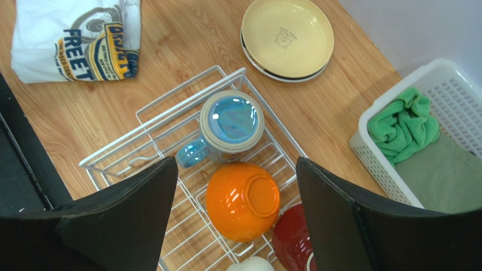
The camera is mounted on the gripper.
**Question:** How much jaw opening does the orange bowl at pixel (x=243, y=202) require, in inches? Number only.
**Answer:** 3.9

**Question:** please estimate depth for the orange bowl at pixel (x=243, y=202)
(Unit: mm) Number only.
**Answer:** 309

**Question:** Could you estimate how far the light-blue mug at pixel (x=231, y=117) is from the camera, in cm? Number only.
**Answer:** 31.0

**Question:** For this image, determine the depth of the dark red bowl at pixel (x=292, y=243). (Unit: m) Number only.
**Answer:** 0.322

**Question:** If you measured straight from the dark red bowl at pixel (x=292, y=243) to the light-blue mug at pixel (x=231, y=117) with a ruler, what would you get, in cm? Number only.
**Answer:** 18.4

